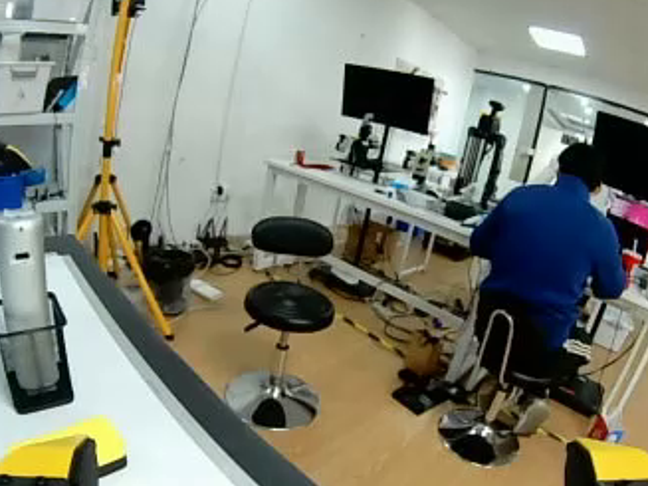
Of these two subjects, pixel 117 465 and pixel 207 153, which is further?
pixel 207 153

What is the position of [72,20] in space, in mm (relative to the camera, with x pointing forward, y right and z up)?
(1463, -1150, 1032)

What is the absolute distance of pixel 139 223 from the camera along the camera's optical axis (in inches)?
82.17

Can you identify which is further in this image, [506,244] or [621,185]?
[621,185]

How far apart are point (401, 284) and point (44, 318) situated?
286.6 cm

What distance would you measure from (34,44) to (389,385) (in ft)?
8.07

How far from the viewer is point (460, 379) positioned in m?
1.89

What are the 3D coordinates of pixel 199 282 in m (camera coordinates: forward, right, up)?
(2.358, -0.729, -0.226)

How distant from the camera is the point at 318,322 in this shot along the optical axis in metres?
1.33

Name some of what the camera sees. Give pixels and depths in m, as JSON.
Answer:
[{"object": "probe", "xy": [26, 286], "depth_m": 0.310}]

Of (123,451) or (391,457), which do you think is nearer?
(123,451)

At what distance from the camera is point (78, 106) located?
1.62 metres

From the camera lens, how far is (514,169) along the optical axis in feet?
17.70

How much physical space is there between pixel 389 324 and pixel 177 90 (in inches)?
79.96

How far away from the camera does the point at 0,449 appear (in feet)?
0.88

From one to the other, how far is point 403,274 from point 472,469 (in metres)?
2.08

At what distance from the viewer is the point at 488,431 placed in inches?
58.26

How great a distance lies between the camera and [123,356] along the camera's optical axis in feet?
1.52
